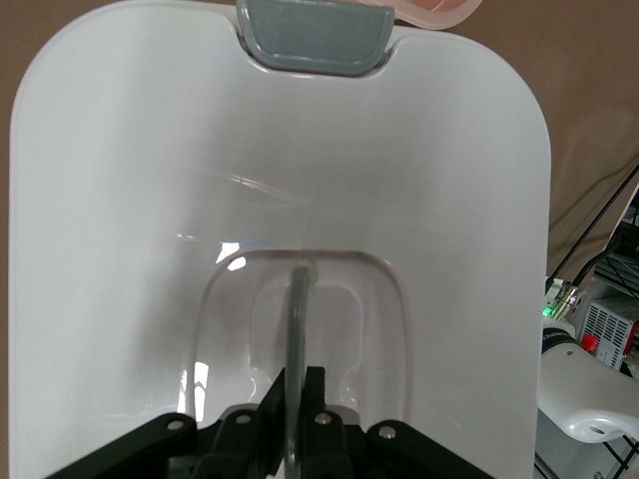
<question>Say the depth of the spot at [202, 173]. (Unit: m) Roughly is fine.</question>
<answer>About 0.17m from the camera.</answer>
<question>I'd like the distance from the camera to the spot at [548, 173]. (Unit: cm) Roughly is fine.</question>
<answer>I'd estimate 18cm.</answer>
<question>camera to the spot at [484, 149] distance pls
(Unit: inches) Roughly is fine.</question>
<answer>Depth: 7in.</answer>
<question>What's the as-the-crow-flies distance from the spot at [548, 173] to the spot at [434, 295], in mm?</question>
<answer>Around 76mm.</answer>
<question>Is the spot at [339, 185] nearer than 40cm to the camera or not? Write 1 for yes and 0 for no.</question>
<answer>1</answer>
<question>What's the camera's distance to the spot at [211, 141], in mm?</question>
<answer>It's 166mm away.</answer>
